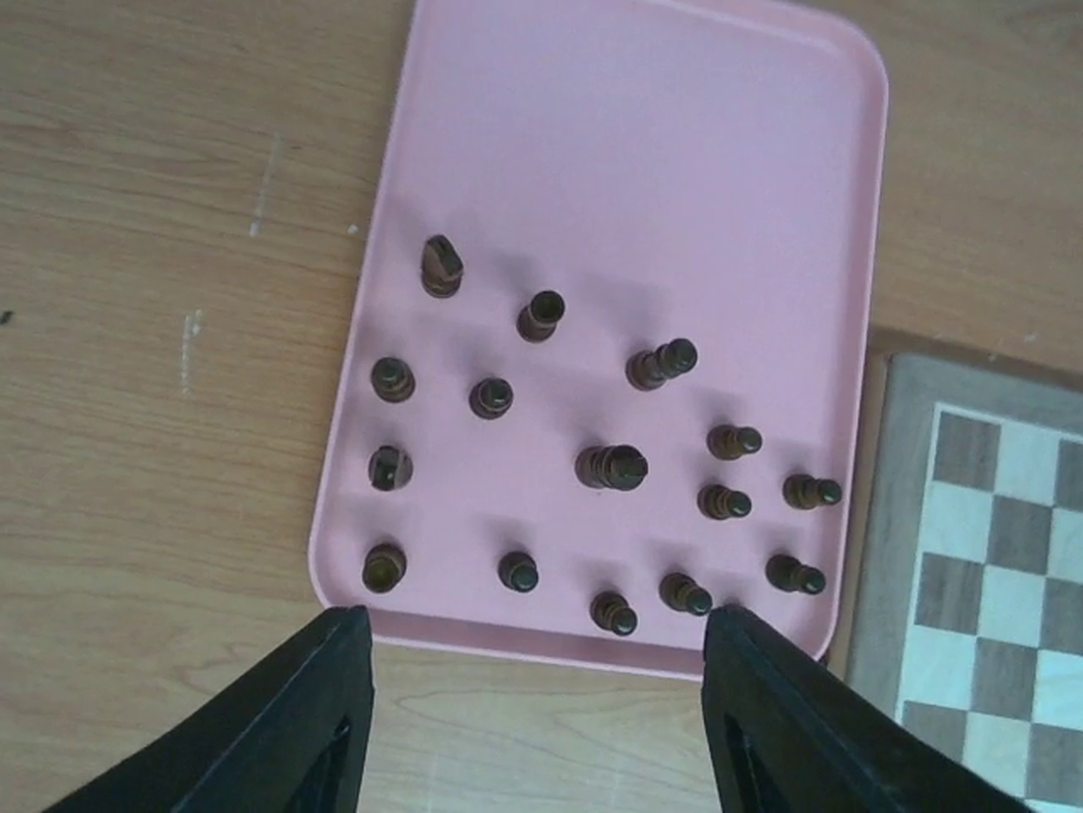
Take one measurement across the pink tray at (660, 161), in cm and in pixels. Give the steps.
Actual span ≈ 22.2 cm
Opposite edges: (358, 298), (862, 354)
Span in pixels = sqrt((862 - 358)^2 + (354 - 298)^2) = 507 px
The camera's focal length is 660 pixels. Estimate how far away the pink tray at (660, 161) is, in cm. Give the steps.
Distance from the camera = focal length * actual span / span in pixels = 660 * 22.2 / 507 = 28.9 cm
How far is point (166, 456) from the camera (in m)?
0.259
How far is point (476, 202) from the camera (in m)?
0.286
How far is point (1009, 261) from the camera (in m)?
0.326
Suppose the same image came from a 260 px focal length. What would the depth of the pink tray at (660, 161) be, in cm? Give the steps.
Distance from the camera = focal length * actual span / span in pixels = 260 * 22.2 / 507 = 11.4 cm
